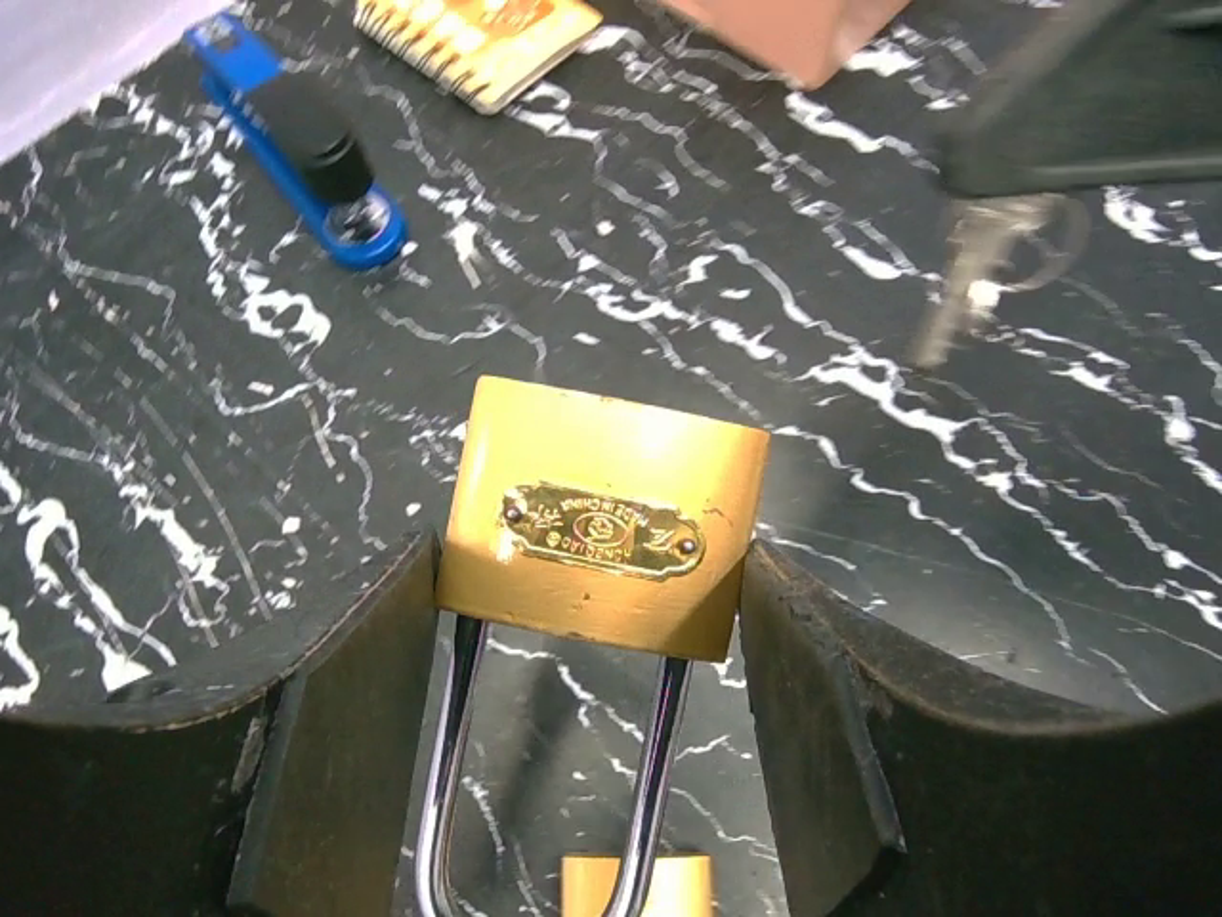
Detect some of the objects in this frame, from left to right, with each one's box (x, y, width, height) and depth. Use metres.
blue stapler: [185, 13, 224, 256]; 0.299 m
yellow spiral notebook: [355, 0, 246, 115]; 0.371 m

